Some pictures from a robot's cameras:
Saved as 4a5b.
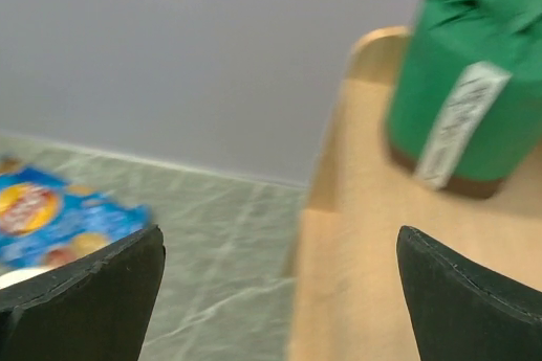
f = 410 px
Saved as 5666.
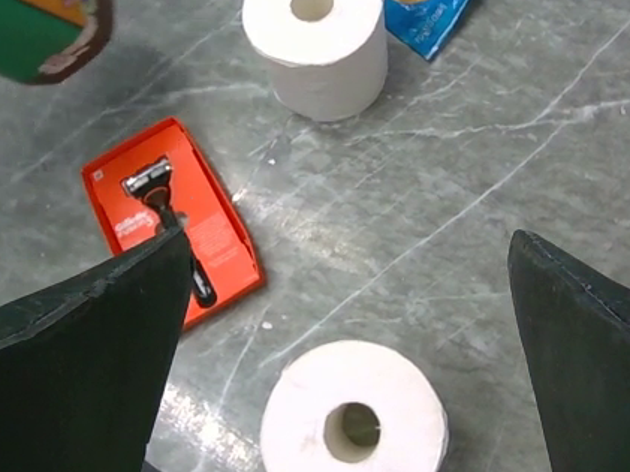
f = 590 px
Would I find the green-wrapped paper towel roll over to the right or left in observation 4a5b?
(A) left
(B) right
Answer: B
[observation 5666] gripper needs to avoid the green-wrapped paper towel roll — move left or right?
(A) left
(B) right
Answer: B
